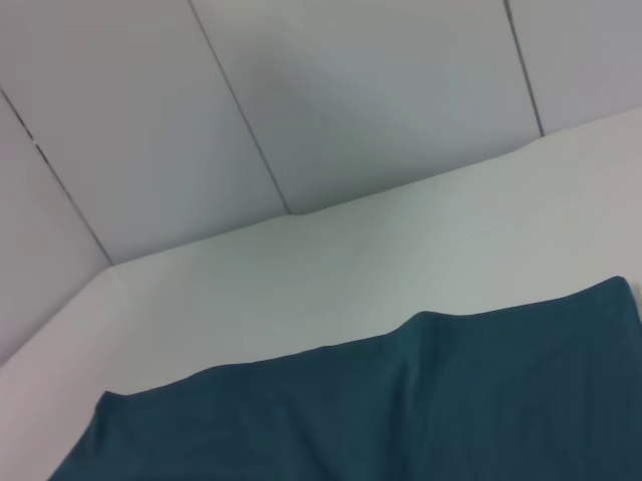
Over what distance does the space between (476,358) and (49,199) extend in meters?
0.82

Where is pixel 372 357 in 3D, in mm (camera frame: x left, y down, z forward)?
(-40, 99, 529)

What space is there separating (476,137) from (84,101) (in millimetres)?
603

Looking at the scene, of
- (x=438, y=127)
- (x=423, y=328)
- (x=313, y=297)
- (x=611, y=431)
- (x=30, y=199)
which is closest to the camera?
(x=611, y=431)

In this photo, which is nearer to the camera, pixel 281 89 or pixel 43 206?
pixel 281 89

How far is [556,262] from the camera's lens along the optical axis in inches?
21.59

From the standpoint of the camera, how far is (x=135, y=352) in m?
0.75

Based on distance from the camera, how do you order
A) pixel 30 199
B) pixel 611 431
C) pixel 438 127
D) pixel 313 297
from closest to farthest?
pixel 611 431, pixel 313 297, pixel 438 127, pixel 30 199

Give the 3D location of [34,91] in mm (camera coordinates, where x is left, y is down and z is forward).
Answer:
(461, -241, 969)

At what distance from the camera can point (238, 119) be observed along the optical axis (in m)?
0.92

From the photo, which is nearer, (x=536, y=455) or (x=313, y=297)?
(x=536, y=455)

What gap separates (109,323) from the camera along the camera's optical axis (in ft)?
2.85

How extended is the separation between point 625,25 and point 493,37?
152mm

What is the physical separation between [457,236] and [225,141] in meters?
0.43

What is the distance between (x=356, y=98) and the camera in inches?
33.62

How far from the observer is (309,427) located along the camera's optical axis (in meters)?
0.48

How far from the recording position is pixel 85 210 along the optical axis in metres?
1.07

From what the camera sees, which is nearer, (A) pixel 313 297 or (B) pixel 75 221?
(A) pixel 313 297

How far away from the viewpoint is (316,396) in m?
0.51

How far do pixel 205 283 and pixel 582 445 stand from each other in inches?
23.53

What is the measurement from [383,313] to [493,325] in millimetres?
120

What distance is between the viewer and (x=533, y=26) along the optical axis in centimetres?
75.5

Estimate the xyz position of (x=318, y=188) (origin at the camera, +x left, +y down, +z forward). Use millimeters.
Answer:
(13, -85, 938)
